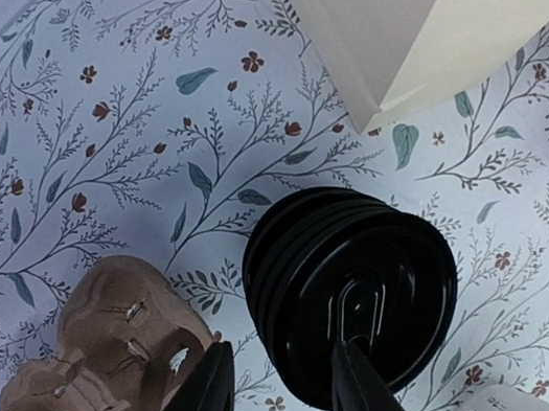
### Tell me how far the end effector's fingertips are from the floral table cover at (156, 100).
Approx. 217mm

